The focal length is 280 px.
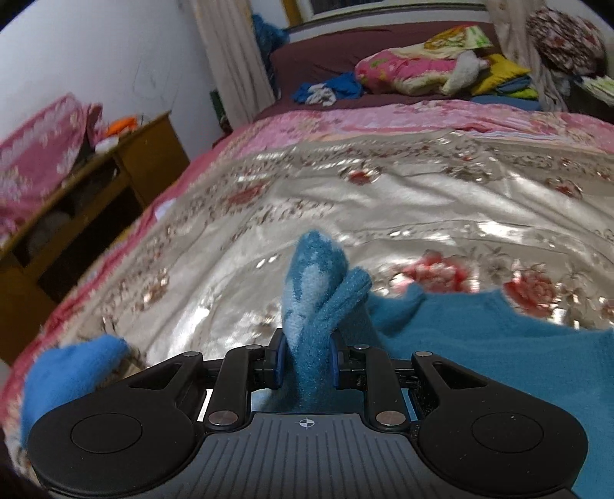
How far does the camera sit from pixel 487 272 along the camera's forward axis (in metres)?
0.304

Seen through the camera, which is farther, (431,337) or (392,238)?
(392,238)

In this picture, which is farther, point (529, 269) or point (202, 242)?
point (202, 242)

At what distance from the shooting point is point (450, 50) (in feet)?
3.485

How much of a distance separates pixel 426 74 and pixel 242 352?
1.492m

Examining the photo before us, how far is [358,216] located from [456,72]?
45.79 inches

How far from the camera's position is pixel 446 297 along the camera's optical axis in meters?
0.292

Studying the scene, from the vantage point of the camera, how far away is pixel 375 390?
2.69 inches

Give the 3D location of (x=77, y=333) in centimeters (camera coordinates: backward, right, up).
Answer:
(-44.1, -48.1, -14.5)

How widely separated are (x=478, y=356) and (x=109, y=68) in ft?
7.024

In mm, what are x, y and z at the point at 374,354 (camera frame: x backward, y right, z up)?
(-88, 22, -29)

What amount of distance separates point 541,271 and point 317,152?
0.562 meters

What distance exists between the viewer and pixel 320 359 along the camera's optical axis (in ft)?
0.377

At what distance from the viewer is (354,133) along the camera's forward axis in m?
0.721

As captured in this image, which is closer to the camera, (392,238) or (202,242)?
(392,238)

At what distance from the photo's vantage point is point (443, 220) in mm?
387

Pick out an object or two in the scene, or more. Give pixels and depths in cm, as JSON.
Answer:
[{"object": "wooden cabinet", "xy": [76, 215], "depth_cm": 85.3}, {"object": "garment", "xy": [499, 345], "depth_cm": 23.1}]

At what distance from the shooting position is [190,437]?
0.159 feet
